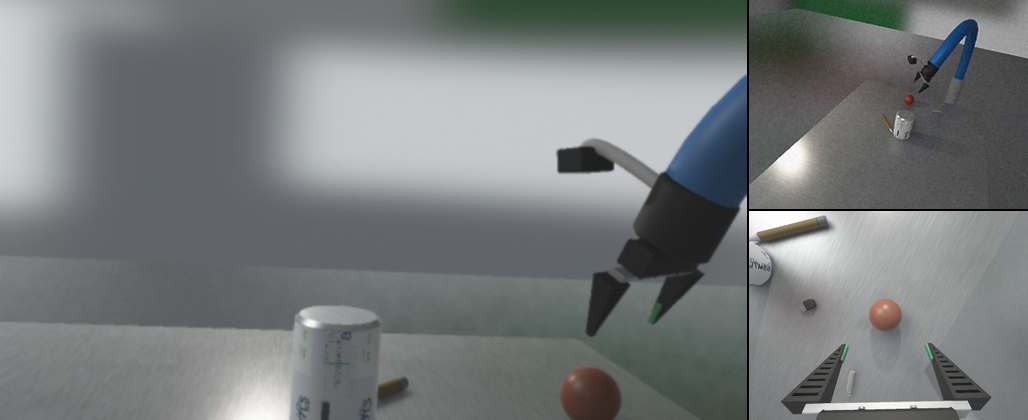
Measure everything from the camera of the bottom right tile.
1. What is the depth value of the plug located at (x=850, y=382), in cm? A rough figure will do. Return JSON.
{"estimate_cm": 25}
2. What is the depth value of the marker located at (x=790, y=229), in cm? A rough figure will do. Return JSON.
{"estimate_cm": 21}
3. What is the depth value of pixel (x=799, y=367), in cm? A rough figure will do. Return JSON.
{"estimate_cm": 25}
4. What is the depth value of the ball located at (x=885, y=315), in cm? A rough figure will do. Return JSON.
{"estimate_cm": 18}
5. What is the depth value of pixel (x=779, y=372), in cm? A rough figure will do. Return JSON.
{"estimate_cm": 25}
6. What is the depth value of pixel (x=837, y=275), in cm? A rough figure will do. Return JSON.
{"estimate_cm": 23}
